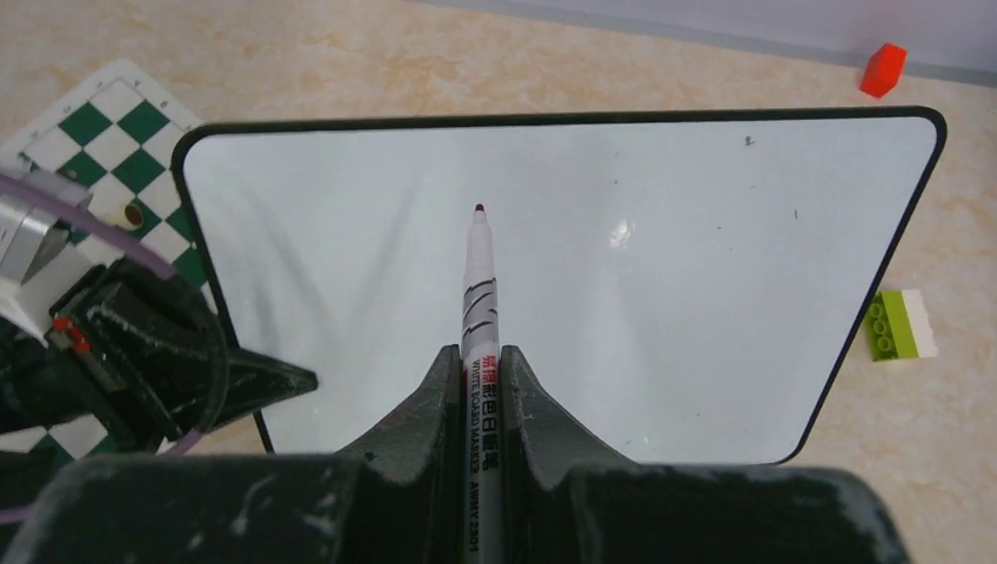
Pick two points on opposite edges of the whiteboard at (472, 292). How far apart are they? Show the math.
Actual size ≈ 42.1 cm
Edge pixels: (224, 298), (876, 284)
Size in pixels = sqrt((876 - 224)^2 + (298 - 284)^2) = 652 px
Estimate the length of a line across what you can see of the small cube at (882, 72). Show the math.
Actual size ≈ 5.5 cm
Edge pixels: (874, 95), (894, 45)
Size in pixels = sqrt((894 - 874)^2 + (95 - 45)^2) = 54 px
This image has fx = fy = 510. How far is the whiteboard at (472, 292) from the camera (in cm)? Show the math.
Distance = focal length * actual size / size in pixels = 510 * 42.1 / 652 = 32.9 cm
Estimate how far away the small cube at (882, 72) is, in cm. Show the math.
Distance = focal length * actual size / size in pixels = 510 * 5.5 / 54 = 51.9 cm
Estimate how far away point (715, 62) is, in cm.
55.9
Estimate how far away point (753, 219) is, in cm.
30.7
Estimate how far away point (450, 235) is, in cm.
27.8
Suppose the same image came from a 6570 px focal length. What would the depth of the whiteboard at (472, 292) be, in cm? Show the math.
Distance = focal length * actual size / size in pixels = 6570 * 42.1 / 652 = 424.2 cm
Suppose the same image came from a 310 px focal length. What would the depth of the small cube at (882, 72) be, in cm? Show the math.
Distance = focal length * actual size / size in pixels = 310 * 5.5 / 54 = 31.6 cm
